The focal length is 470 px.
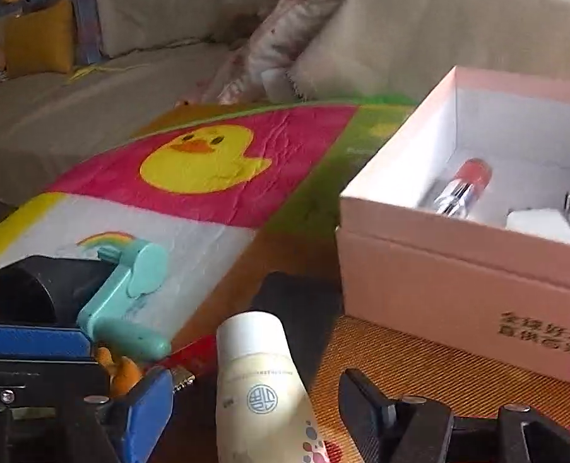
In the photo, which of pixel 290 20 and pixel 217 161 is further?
pixel 290 20

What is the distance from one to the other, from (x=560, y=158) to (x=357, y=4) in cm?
24.0

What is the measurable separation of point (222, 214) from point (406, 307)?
16.3cm

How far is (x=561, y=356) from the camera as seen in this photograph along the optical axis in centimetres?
16.7

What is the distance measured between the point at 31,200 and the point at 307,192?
0.26 m

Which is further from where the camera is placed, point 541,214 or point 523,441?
point 541,214

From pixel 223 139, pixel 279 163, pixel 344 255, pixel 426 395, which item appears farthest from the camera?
pixel 223 139

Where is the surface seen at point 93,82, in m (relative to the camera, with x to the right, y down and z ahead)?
(-0.456, -0.368, 1.039)

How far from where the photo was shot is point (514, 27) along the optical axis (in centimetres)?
36.0

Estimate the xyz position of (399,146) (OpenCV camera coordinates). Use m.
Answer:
(0.060, -0.045, 0.240)

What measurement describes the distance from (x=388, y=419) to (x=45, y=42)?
5.595ft

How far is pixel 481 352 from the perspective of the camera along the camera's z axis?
19.2cm

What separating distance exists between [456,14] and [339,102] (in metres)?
0.15

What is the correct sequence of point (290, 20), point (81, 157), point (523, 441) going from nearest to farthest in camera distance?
point (523, 441) → point (290, 20) → point (81, 157)

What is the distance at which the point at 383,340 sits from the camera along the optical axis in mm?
213

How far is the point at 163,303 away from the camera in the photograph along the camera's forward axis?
0.26 m

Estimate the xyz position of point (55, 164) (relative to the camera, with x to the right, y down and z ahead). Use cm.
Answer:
(-44.2, -13.7, 83.4)

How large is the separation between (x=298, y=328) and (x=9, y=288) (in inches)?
6.27

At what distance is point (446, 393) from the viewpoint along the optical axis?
183mm

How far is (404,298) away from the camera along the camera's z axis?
201 millimetres

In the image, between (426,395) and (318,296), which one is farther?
(318,296)

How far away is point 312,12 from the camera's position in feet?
1.64

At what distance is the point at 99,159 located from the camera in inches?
17.74
